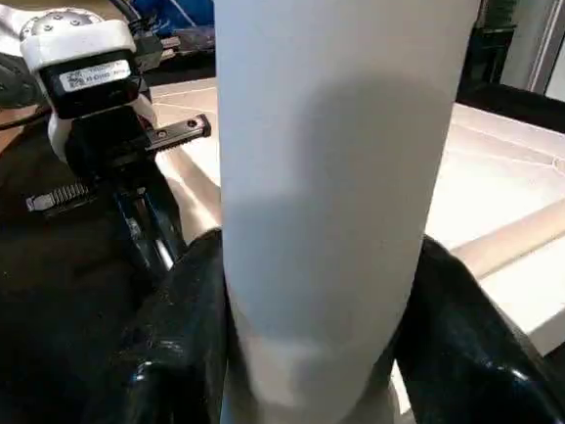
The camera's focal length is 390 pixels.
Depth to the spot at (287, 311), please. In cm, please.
6.2cm
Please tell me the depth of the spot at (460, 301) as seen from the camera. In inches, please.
2.4in
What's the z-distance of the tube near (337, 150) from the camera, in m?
0.051m
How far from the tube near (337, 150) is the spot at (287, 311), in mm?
27mm
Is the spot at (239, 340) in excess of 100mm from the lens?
no
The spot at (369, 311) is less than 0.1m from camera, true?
yes
